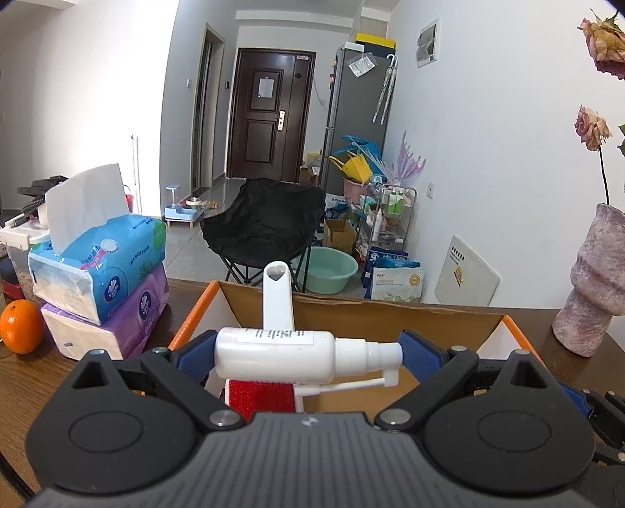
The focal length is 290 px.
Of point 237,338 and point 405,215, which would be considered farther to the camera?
point 405,215

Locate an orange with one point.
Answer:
[19,326]

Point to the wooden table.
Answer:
(23,386)

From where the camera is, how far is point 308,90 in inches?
149.13

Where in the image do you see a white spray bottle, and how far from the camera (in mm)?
(289, 353), 128 mm

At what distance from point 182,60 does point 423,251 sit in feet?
8.590

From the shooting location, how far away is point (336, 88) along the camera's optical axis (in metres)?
2.365

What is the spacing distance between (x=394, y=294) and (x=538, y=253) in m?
0.873

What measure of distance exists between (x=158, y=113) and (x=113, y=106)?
497 mm

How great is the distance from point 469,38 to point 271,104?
11.129 ft

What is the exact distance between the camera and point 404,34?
1963 millimetres

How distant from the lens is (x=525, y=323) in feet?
1.285

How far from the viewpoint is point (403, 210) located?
178.3cm

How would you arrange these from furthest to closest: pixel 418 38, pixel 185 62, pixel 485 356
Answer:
pixel 185 62
pixel 418 38
pixel 485 356

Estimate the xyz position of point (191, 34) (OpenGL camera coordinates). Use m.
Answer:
(-1.152, 2.177, -1.997)

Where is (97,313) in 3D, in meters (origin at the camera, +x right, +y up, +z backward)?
(-0.177, -0.044, -0.193)

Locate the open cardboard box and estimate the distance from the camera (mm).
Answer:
(390, 312), 284 mm

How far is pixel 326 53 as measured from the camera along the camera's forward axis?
3.483m

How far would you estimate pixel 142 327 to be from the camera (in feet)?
0.857

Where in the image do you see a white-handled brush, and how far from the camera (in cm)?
(278, 296), 25.7 cm

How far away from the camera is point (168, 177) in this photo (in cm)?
242.8

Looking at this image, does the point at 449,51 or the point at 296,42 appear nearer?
the point at 449,51
